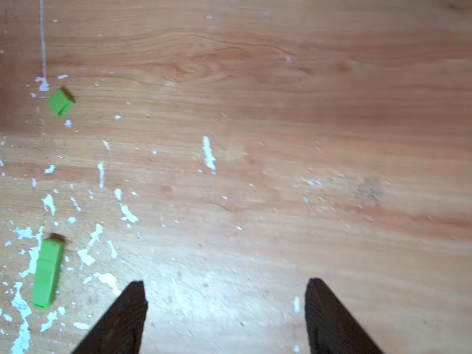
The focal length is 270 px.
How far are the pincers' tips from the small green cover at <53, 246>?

The small green cover at <53, 246> is 22.5 cm away.

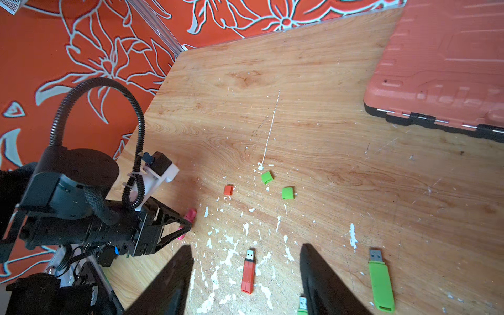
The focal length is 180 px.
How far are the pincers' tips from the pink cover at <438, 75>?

The pink cover at <438, 75> is 29.4 cm away.

